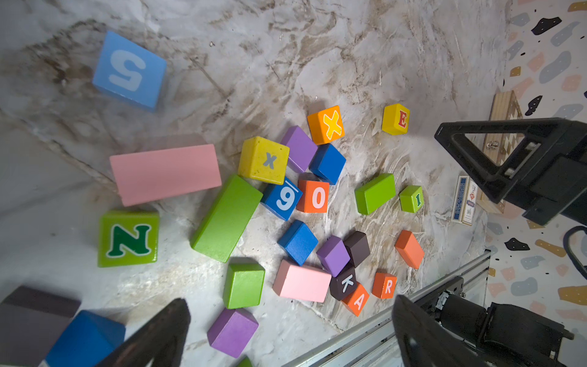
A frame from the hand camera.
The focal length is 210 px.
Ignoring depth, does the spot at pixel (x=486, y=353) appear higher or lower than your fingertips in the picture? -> In the picture, the spot at pixel (x=486, y=353) appears lower than the fingertips.
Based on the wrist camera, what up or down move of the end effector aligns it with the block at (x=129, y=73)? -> It's 0.090 meters up.
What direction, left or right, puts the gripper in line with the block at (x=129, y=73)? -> Should be left.
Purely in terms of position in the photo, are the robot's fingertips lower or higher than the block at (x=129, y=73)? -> The robot's fingertips are lower in the photo.
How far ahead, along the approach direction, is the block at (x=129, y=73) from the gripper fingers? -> 0.075 meters in the pointing direction.
